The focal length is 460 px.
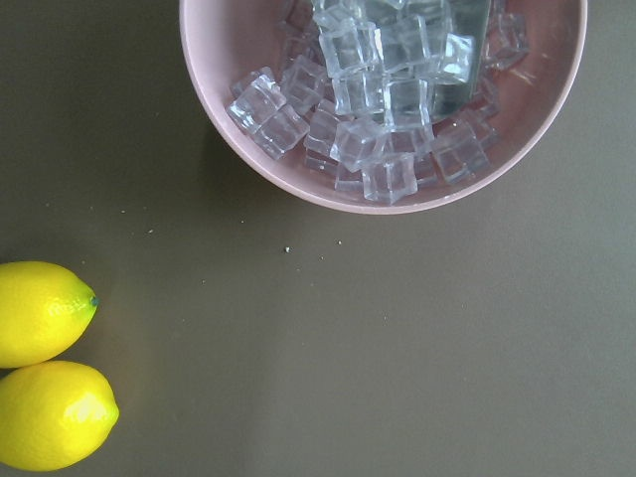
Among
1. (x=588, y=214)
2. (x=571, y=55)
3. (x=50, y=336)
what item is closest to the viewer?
(x=571, y=55)

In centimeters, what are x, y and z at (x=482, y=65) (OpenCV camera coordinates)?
(9.7, -10.2, 27.3)

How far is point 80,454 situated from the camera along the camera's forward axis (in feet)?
0.937

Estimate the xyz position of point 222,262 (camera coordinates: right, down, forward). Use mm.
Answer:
(-70, 19, 330)

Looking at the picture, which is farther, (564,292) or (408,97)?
(564,292)

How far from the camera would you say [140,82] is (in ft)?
1.079

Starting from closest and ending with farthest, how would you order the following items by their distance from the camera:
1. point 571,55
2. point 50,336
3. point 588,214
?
point 571,55 < point 50,336 < point 588,214

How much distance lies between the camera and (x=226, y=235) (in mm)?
329

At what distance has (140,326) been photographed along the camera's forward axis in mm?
333

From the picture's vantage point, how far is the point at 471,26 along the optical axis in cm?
23.8

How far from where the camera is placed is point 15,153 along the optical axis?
0.333 meters

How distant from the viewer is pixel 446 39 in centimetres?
23.1

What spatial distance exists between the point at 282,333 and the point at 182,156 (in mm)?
146

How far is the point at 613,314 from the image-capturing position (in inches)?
12.68

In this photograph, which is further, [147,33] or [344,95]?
[147,33]

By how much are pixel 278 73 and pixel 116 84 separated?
0.123m

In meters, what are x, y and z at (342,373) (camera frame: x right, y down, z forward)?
(0.017, 0.098, 0.329)

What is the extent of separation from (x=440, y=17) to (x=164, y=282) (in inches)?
9.70

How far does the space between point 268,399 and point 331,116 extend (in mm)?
204

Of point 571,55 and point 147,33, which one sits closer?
point 571,55

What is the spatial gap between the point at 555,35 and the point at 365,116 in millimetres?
109

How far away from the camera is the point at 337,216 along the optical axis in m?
0.326

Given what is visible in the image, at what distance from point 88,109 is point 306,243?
18.4cm
